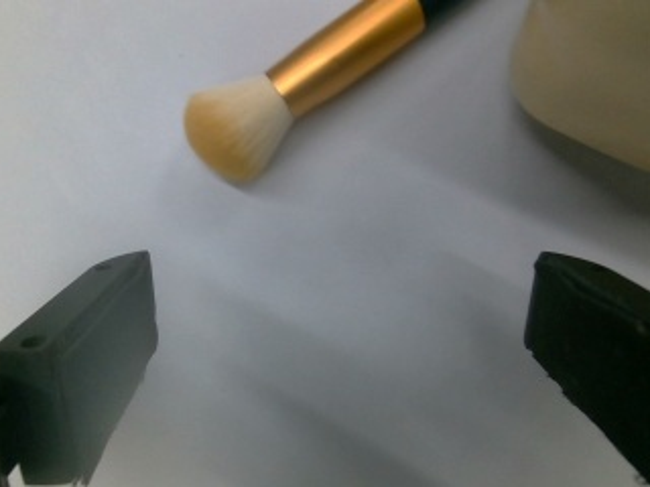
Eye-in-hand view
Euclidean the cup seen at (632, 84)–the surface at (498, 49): 53 millimetres
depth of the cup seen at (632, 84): 87 millimetres
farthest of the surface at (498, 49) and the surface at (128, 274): The surface at (498, 49)
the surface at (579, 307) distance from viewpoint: 82 millimetres
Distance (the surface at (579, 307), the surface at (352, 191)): 74 millimetres
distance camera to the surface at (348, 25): 122 millimetres
